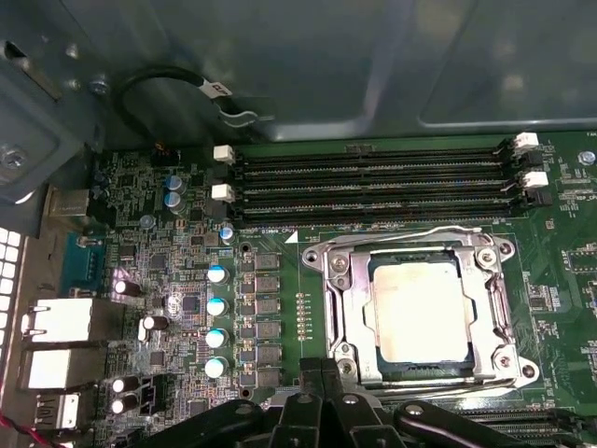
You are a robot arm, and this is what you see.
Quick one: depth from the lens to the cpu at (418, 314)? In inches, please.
6.4 inches
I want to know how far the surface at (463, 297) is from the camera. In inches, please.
6.6 inches
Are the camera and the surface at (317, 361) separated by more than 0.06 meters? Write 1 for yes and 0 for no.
1
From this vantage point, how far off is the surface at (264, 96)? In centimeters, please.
16.6 centimeters
